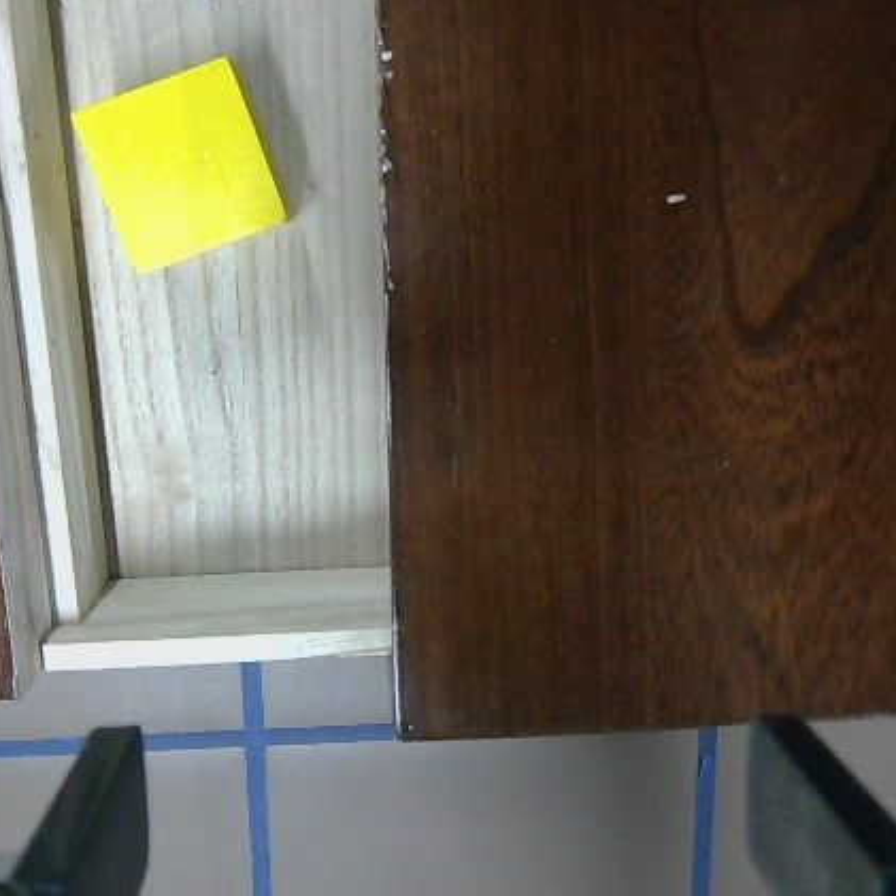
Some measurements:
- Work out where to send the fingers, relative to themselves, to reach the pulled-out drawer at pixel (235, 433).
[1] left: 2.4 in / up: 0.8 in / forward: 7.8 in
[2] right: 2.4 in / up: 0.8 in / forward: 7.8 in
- [1]
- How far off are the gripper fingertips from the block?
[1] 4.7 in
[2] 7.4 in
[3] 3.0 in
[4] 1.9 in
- [2]
